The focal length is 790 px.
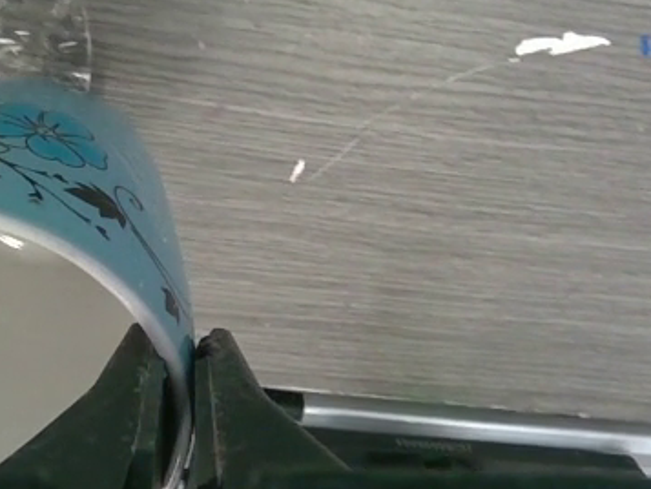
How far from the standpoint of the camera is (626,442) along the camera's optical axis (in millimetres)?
367

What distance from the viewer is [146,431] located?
3.54 inches

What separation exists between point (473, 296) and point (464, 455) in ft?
0.265

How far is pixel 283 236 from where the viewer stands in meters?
0.281

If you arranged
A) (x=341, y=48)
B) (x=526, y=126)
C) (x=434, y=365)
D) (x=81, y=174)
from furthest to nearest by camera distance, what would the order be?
(x=434, y=365)
(x=526, y=126)
(x=341, y=48)
(x=81, y=174)

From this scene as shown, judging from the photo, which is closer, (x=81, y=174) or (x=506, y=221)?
(x=81, y=174)

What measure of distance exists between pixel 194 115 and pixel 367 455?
0.164m

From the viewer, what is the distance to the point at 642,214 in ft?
0.996

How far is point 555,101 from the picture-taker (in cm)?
27.2

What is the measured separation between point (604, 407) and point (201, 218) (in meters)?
0.197

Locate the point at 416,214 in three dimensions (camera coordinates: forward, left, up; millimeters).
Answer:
(286, -31, 10)

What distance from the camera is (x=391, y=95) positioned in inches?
10.22

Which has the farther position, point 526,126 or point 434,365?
point 434,365

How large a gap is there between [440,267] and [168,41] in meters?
0.130

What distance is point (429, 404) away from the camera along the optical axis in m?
0.337

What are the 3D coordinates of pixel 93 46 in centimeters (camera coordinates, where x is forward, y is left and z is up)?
(23.1, 7.0, 6.0)

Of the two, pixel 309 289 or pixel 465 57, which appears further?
pixel 309 289

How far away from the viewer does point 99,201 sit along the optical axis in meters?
0.127

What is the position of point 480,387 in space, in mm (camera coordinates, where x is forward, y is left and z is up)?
(337, -62, -59)

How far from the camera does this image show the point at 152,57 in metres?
0.237

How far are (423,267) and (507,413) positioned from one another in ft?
0.293

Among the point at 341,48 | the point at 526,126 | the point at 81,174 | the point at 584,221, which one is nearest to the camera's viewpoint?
the point at 81,174

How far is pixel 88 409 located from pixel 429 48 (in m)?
0.188
